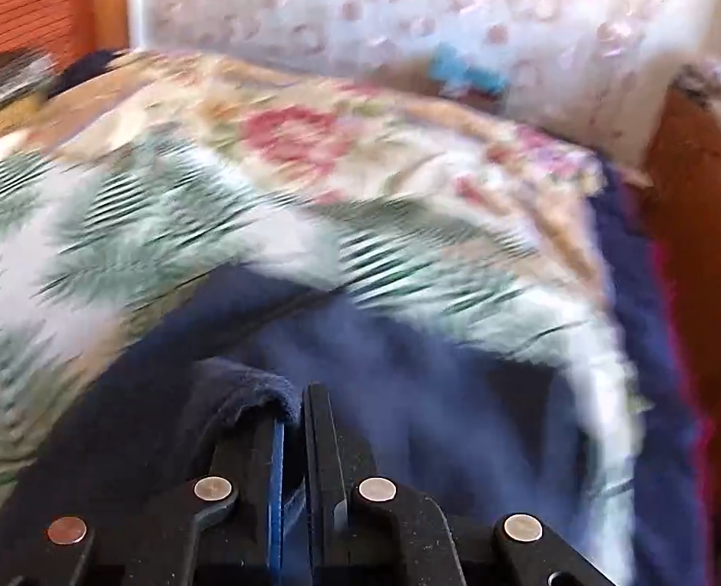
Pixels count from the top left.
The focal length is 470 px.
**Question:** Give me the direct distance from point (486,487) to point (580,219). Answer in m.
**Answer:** 0.971 meters

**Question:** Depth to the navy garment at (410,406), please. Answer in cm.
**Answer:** 24.7 centimeters

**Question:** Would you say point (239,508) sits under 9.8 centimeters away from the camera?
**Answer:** Yes

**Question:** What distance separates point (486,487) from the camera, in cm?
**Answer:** 21.9 centimeters

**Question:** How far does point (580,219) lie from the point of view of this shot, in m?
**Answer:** 1.035 meters

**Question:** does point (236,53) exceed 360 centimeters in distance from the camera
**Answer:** No

